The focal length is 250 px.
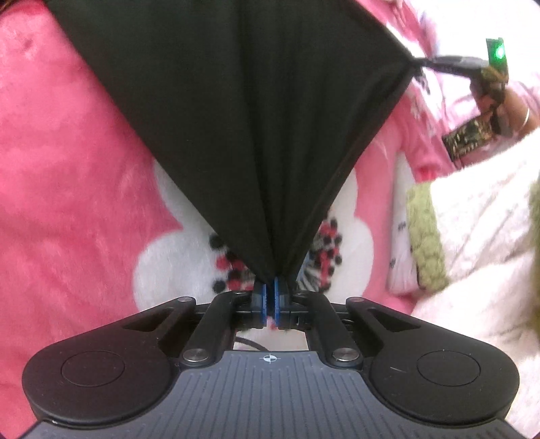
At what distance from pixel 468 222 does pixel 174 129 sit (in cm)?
33.1

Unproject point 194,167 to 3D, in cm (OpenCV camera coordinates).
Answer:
(-4.5, -3.2, 14.1)

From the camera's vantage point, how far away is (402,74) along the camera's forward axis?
0.303m

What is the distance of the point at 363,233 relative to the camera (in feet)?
0.869

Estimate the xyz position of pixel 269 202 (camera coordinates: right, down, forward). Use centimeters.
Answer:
(-0.1, -1.4, 17.3)

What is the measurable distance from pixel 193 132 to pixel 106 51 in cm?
8.7

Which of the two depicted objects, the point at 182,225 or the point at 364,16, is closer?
the point at 182,225

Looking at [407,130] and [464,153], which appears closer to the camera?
[407,130]

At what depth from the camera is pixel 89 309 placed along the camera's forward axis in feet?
0.368

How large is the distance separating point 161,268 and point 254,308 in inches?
2.80

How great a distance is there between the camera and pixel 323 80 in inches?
8.64

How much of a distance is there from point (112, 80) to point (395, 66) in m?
0.375

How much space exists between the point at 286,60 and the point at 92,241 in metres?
0.211

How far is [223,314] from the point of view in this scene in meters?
0.086

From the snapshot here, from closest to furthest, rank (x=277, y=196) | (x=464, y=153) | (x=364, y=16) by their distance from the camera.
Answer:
(x=277, y=196)
(x=364, y=16)
(x=464, y=153)

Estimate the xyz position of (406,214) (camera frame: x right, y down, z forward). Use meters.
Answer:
(0.207, -0.012, 0.351)

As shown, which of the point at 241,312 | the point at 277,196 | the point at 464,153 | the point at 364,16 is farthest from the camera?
the point at 464,153

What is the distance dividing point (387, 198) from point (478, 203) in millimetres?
128

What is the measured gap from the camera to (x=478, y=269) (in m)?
0.254

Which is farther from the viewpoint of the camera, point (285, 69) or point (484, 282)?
point (484, 282)

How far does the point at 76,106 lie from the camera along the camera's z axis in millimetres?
111

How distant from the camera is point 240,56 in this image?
0.166 meters

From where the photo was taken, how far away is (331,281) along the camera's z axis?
0.228 meters
